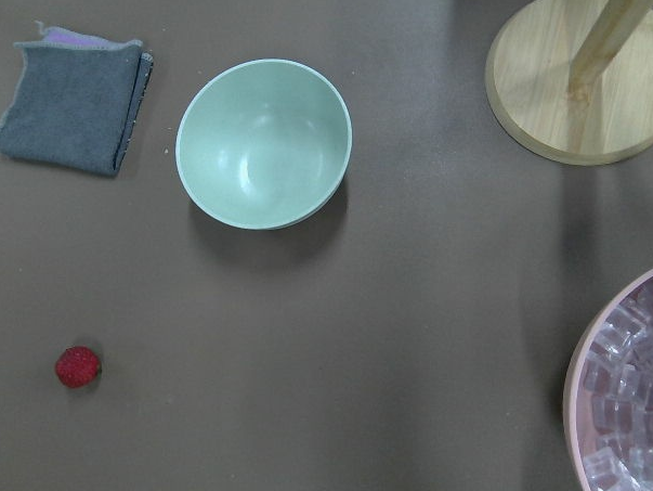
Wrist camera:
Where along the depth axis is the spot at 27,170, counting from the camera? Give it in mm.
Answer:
The spot at 27,170 sits about 461 mm away.
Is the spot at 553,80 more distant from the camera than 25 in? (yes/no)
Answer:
No.
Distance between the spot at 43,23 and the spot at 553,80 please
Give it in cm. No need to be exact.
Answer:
Estimated: 48 cm.
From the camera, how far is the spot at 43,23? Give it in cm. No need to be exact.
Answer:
Roughly 49 cm.
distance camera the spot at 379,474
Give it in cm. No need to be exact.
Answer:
The depth is 37 cm.
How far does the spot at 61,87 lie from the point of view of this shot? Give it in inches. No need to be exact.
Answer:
I'd say 18 in.
